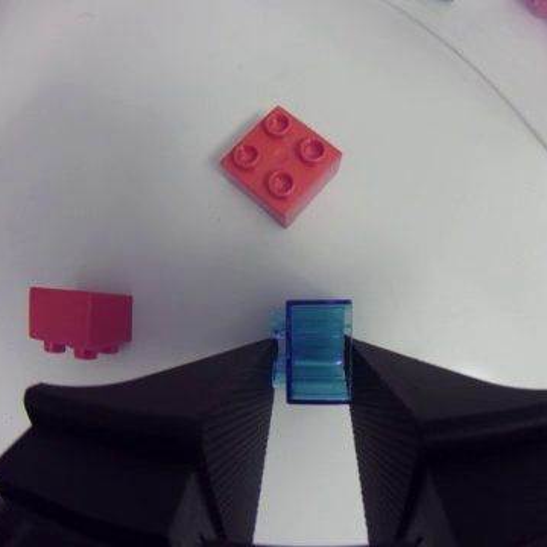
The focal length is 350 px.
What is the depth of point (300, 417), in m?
0.124
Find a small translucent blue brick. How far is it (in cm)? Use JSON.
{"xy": [318, 330], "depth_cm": 10.5}
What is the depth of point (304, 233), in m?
0.133
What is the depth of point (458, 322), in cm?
13.2
